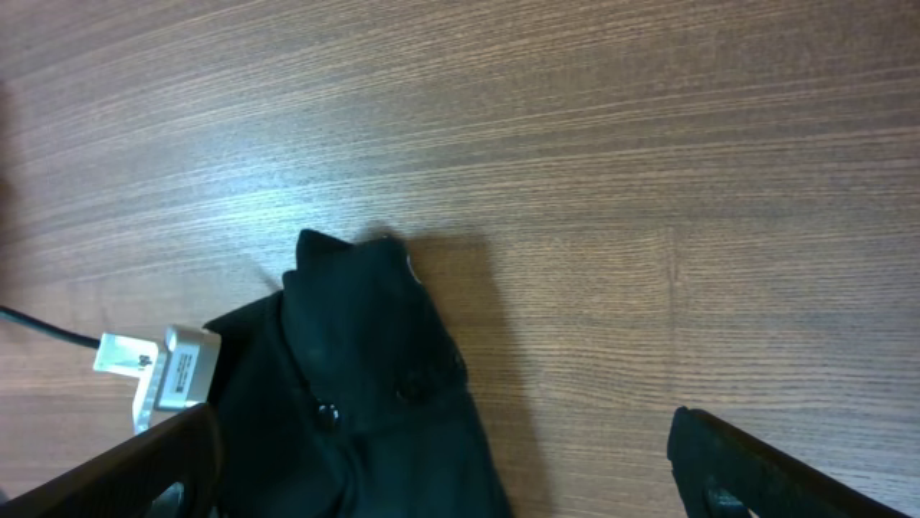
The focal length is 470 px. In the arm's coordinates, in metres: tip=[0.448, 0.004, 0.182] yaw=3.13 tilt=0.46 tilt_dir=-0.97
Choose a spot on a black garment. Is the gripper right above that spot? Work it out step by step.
Black garment: at (314, 379)
Going straight down, the gripper lands at: (543, 298)
Error right in the image ≈ -0.131 m
Error up in the image ≈ -0.050 m
Image right, in the arm's axes = (cos(yaw), sin(yaw)) = (cos(3.13), sin(3.13)) = (-1.000, 0.012)
Image up, in the arm's axes = (-sin(yaw), cos(yaw)) = (-0.012, -1.000)
Move = error right × image right + error up × image up = -0.131 × (-1.000, 0.012) + (-0.050) × (-0.012, -1.000) = (0.132, 0.048) m
New position = tip + move = (0.448, 0.004) + (0.132, 0.048) = (0.580, 0.052) m
Distance to move = √(0.132² + 0.048²) = 0.140 m
Lined up (within 0.02 m)? 0.140 ≥ 0.02, so no
